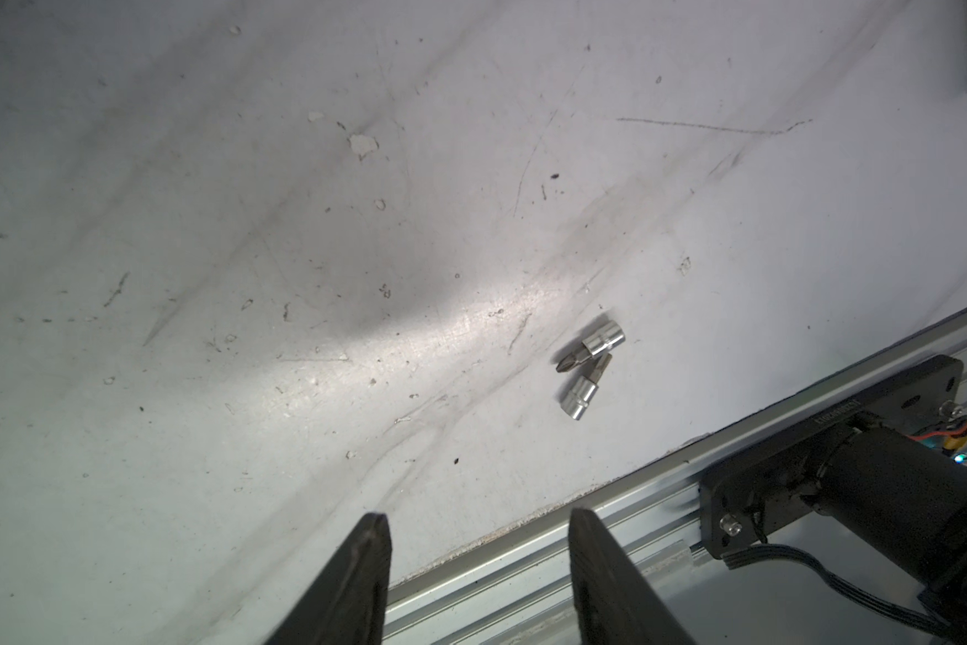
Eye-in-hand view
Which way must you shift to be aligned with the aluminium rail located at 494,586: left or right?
Right, judging by the image.
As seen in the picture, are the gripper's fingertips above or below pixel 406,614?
The gripper's fingertips appear above pixel 406,614 in the picture.
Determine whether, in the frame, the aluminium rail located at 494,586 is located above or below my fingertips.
In the frame, the aluminium rail located at 494,586 is below the fingertips.
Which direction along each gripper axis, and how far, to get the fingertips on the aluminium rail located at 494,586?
Go 18 mm to the right, 136 mm down and 60 mm forward.
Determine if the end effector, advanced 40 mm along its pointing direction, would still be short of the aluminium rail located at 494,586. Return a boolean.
true
